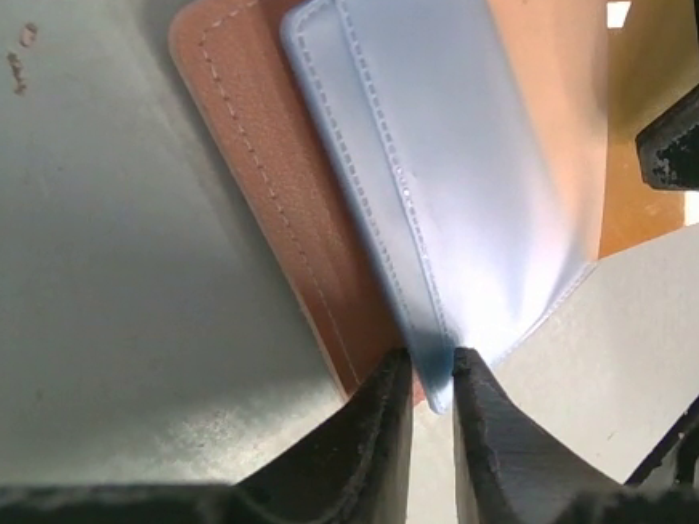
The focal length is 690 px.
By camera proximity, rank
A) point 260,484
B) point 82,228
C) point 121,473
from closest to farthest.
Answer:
point 260,484 < point 82,228 < point 121,473

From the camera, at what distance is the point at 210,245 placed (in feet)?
0.369

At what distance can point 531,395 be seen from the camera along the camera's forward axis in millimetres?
206

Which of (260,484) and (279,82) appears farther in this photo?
(279,82)

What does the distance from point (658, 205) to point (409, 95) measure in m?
0.077

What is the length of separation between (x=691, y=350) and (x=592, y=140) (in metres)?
0.180

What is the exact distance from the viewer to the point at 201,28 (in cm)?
9.4

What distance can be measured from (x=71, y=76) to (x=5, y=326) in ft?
0.115

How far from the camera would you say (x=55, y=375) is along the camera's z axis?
10.7 centimetres

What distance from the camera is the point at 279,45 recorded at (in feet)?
0.330

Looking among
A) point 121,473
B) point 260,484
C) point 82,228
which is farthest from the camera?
point 121,473

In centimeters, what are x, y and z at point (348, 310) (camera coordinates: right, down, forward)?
(0.0, 0.9, 13.0)

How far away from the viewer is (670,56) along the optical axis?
0.435ft

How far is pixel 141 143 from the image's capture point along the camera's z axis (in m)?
0.099

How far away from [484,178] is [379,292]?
0.030m

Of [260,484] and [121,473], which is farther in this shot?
[121,473]

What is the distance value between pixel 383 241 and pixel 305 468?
5.0 cm

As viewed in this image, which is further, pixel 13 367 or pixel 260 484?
pixel 13 367

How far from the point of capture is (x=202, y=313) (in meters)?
0.118

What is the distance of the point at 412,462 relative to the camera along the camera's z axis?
18.0 centimetres

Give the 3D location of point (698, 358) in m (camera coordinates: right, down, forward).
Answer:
(0.156, 0.043, 0.290)

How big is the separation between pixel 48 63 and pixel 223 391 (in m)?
0.064

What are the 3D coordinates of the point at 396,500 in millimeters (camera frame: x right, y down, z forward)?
(7, 35, 101)
